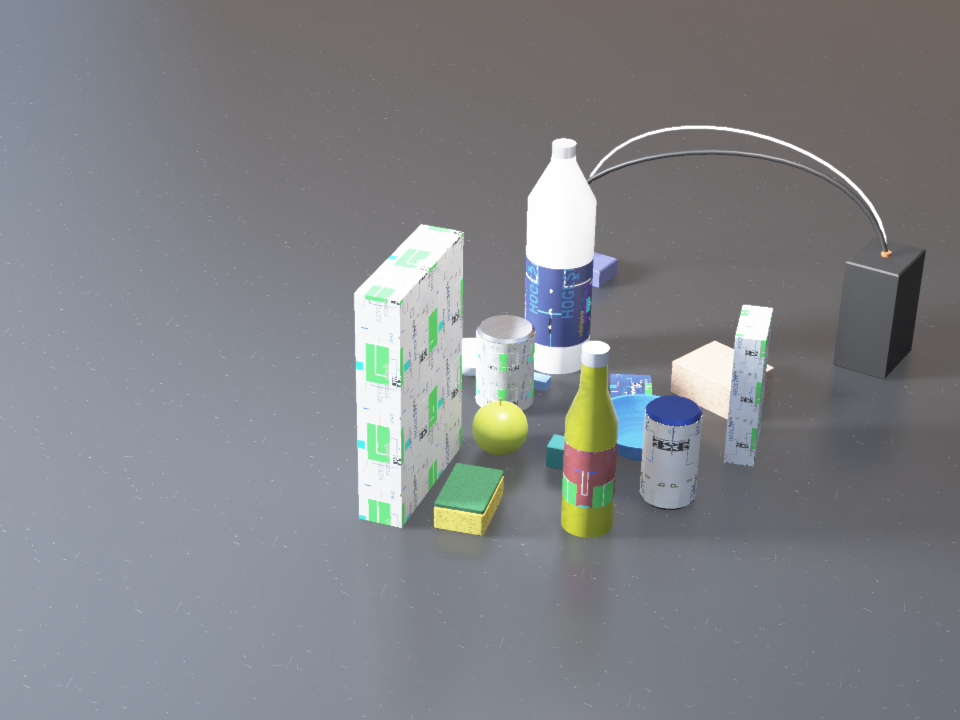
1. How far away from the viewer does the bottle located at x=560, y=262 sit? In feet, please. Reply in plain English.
That's 7.6 ft.
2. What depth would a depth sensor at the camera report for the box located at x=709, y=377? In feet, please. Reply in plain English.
7.6 ft, roughly.
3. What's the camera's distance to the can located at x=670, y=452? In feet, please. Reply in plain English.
Around 6.8 ft.
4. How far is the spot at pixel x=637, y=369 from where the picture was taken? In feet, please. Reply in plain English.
Roughly 7.9 ft from the viewpoint.
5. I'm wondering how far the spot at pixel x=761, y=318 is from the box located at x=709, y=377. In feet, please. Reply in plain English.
They're about 0.5 ft apart.
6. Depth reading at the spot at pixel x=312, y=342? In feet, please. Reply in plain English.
Approximately 8.1 ft.
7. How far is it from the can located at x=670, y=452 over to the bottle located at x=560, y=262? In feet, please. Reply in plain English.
Around 1.2 ft, point to point.
